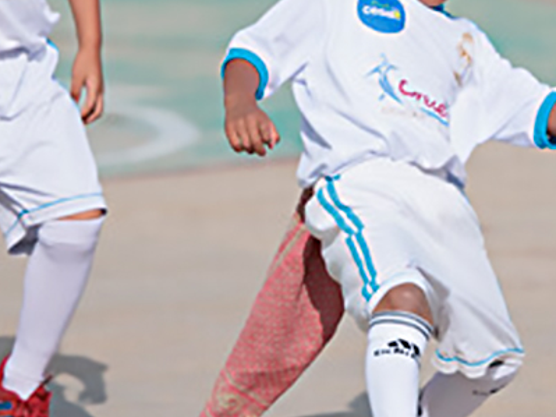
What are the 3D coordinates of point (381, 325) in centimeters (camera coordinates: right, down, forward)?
(23, 26, 1218)

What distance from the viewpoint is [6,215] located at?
14263 millimetres

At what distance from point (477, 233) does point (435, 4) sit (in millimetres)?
584

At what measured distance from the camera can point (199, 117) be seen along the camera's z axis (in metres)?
28.1

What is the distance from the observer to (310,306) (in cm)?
1307

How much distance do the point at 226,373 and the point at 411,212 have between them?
2.79 ft

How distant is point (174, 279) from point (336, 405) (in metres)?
3.70

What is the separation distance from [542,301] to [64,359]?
2321mm

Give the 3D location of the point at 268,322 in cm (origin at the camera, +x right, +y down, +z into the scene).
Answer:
(-2, 27, 1306)

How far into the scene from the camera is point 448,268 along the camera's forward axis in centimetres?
1246

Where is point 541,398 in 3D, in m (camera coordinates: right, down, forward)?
(0.75, 0.54, 15.49)

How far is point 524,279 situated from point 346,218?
22.1 ft

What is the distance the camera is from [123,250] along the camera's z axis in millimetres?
20311

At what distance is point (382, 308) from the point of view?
12261 mm

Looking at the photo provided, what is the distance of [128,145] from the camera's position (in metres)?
26.0

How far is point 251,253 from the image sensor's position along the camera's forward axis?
793 inches

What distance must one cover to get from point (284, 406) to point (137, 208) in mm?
6680

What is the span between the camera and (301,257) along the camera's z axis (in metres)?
12.9
